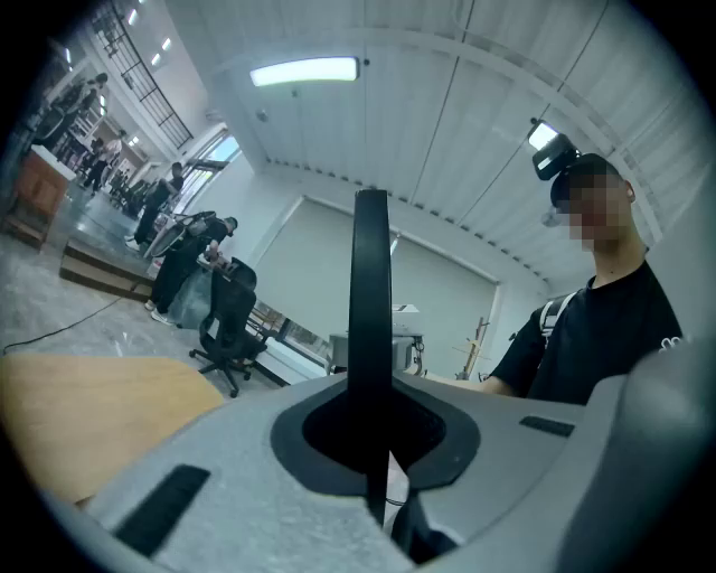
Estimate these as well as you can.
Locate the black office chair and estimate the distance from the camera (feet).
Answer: (231, 326), 4 feet
